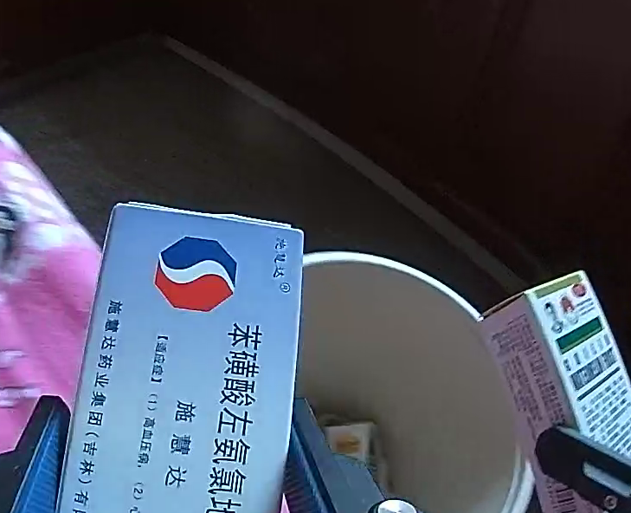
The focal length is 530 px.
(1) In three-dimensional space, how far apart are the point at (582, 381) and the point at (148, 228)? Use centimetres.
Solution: 14.9cm
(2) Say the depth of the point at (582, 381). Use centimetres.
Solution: 16.6cm
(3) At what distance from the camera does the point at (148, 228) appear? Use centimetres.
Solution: 11.0cm
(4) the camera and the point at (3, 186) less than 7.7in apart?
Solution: No
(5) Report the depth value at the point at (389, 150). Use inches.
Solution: 45.4in
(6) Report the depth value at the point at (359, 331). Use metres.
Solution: 0.479m
